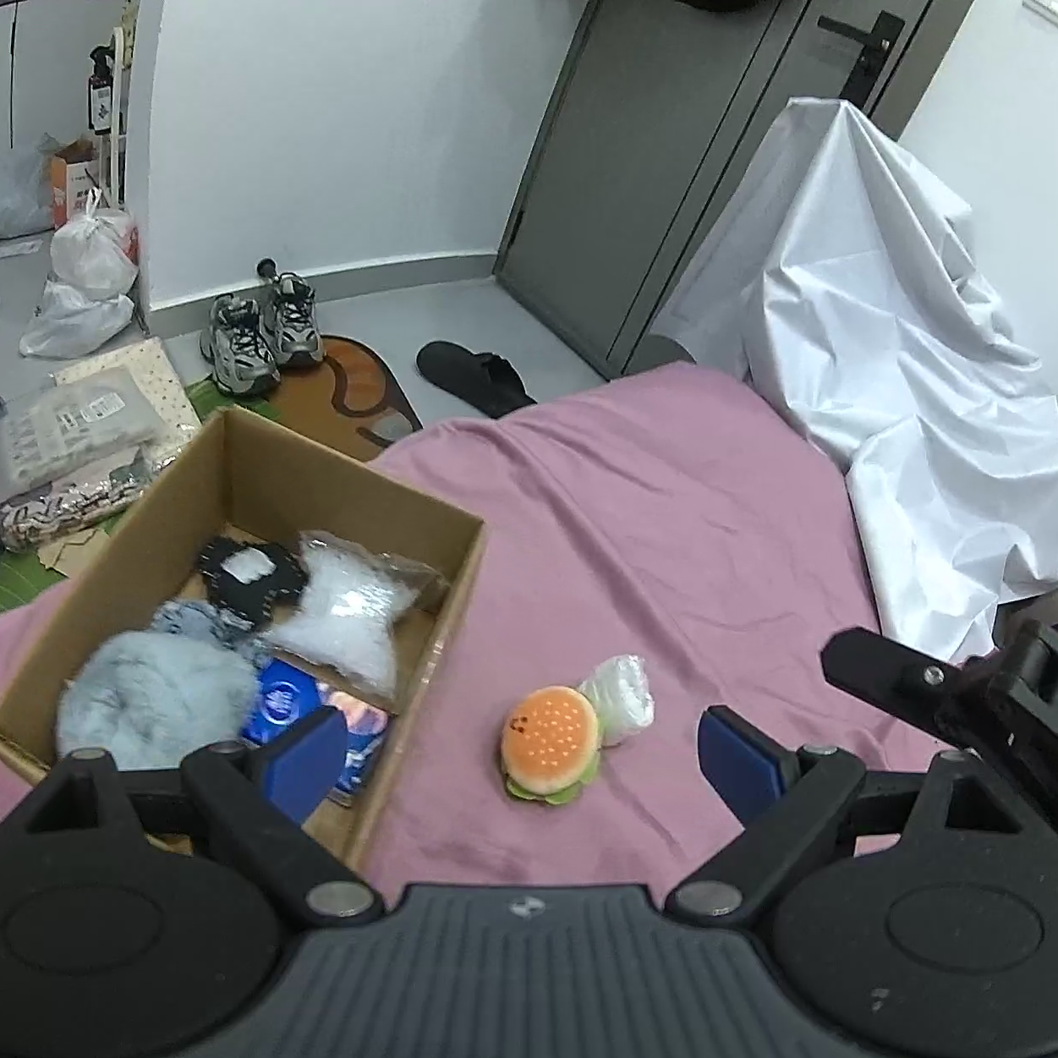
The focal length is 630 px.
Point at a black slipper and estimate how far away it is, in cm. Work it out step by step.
Location: (477, 373)
Opposite edges: (462, 400), (490, 352)
Size in pixels = √((490 − 462)² + (400 − 352)²) = 56 px
True size ≈ 10.1 cm
Depth = focal length × true size ÷ size in pixels = 630 × 10.1 ÷ 56 = 113.6 cm
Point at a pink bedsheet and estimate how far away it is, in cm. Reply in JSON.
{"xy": [659, 525], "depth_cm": 43.5}
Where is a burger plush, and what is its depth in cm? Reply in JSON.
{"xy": [550, 742], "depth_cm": 29.0}
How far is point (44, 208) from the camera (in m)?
1.051
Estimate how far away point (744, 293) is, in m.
0.657
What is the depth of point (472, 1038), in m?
0.041
